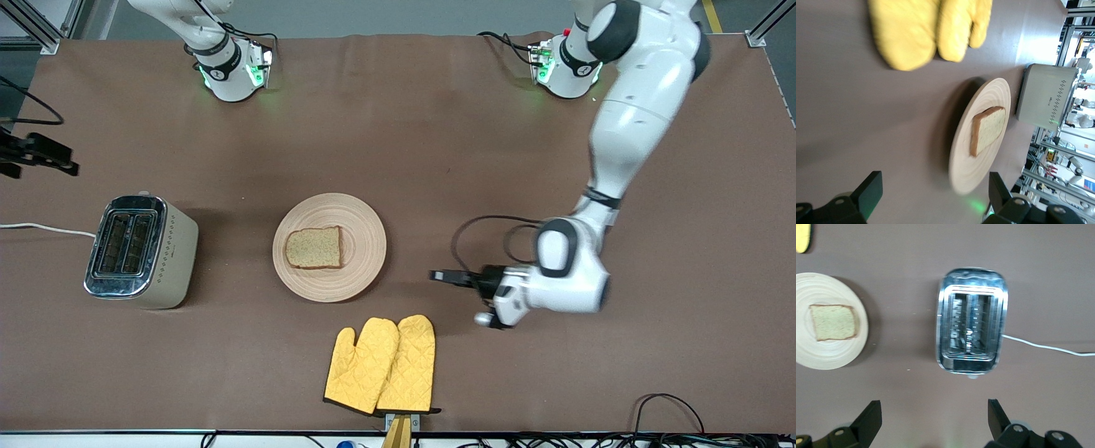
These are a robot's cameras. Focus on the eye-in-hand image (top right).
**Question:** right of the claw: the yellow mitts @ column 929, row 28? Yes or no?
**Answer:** No.

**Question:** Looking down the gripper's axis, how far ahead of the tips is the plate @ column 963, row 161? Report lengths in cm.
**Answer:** 25.9 cm in the pointing direction.

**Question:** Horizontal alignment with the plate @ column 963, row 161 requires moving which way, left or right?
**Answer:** Going by the photo, right.

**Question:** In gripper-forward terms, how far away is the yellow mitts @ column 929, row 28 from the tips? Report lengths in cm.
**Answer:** 9.1 cm from the fingertips.

